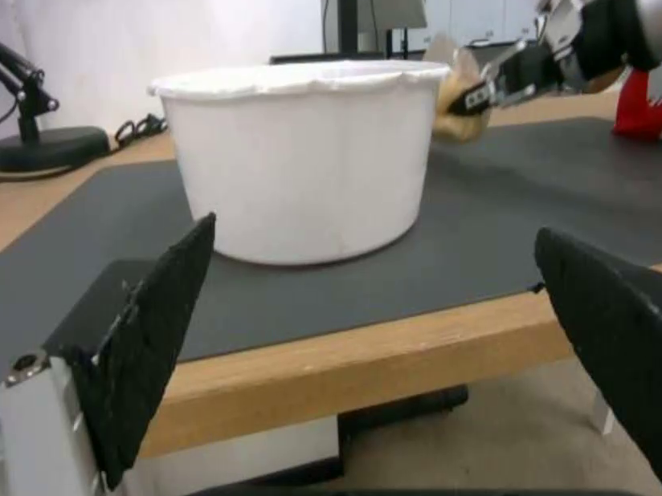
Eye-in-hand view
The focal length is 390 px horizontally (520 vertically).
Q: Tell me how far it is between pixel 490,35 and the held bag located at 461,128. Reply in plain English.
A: approx 2814 mm
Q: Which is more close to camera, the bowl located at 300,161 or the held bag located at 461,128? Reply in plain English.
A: That would be the bowl.
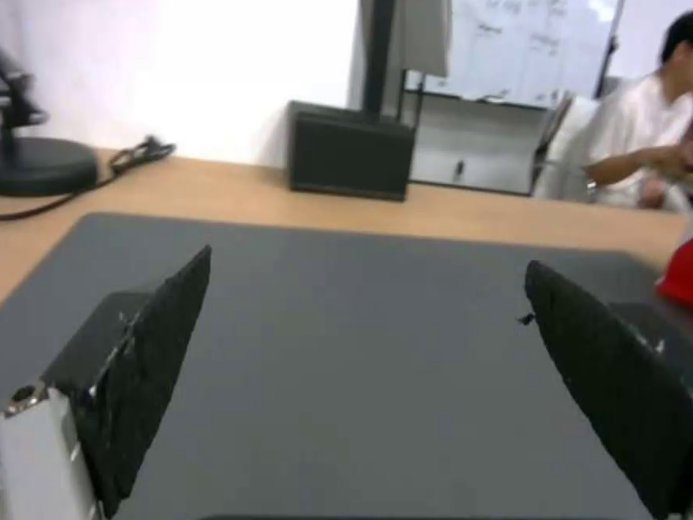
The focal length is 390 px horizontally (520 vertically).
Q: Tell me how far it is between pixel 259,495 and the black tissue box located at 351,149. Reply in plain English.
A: approx 471 mm
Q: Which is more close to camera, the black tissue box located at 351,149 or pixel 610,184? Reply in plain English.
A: That would be the black tissue box located at 351,149.
